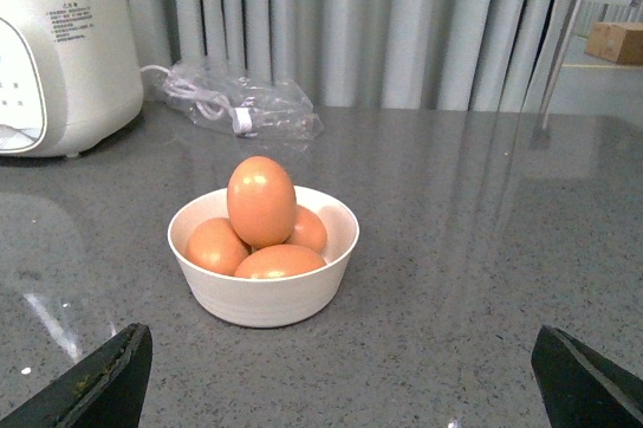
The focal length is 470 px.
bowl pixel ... 262,287
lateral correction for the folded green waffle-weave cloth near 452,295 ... Not in frame.
